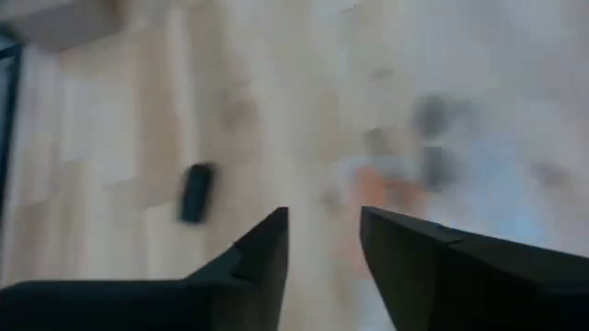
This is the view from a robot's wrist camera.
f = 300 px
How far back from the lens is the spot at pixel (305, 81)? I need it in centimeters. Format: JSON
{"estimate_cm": 31}
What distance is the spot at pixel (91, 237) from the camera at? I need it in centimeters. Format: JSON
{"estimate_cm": 27}
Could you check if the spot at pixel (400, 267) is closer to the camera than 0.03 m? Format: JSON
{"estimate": false}
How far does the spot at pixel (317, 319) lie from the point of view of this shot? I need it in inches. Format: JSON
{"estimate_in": 9}
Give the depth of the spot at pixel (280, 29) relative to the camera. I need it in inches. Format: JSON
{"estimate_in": 13}
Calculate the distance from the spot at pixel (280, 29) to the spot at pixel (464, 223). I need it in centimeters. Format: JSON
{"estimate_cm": 27}
